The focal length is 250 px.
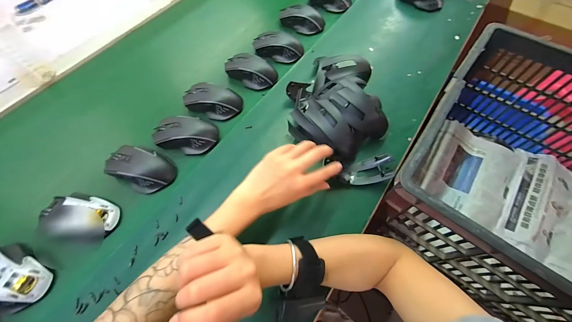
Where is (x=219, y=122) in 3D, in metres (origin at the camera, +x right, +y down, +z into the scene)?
(-0.135, -0.078, 0.508)

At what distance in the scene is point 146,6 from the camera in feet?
2.251

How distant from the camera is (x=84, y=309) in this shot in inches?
13.60

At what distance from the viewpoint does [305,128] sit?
17.31 inches

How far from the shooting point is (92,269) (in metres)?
0.369

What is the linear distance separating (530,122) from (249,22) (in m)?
0.787

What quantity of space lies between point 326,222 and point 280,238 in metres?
0.082

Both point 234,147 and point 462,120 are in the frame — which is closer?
point 234,147

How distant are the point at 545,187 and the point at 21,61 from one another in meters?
1.186

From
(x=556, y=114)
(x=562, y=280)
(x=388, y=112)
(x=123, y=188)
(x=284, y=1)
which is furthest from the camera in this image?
(x=284, y=1)

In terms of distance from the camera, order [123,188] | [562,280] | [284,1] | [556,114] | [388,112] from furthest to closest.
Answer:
[284,1] → [556,114] → [388,112] → [123,188] → [562,280]

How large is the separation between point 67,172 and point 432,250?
2.706 ft

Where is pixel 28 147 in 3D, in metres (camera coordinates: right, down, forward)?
(-0.574, -0.030, 0.559)

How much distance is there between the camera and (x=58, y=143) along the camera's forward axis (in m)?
0.583

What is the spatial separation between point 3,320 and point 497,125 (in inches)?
42.26

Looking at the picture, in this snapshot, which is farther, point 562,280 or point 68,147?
point 68,147

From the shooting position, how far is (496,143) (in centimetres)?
67.1

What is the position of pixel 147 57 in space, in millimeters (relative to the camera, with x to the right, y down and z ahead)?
(-354, -263, 639)

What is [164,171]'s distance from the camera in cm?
43.6

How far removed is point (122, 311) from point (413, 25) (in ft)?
2.649

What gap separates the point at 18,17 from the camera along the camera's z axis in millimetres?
632

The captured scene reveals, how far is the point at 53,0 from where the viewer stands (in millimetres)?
679

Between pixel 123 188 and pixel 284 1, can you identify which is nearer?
pixel 123 188
